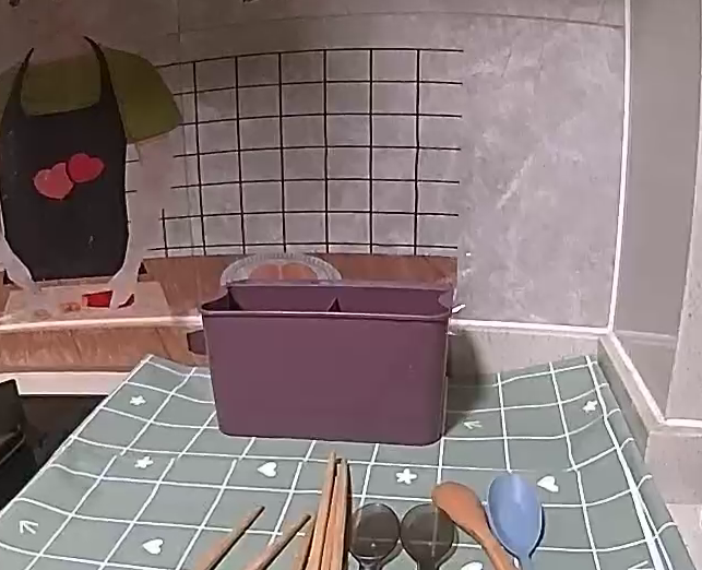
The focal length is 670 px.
Please report the distance between the lens and the spot at pixel (652,98). (Unit: centimeters)

Approx. 48.3cm.

The spot at pixel (325,64) — depth in centimeters?

Approx. 59.3cm.

In this picture, how far from the camera is the spot at pixel (275,21) in centimeters?

Approx. 58.9cm.

Say how far the spot at pixel (325,64) is from the spot at pixel (563,128). (Unit: centimeters)

Approx. 21.6cm.

which one is more distant the spot at pixel (576,549) or the spot at pixel (563,128)

The spot at pixel (563,128).

Estimate the distance that separates the spot at pixel (652,98) and the spot at pixel (241,199). (Unit: centimeters)

Approx. 37.4cm.

i need the depth for the spot at pixel (241,199)
(Unit: centimeters)

Approx. 63.6cm.

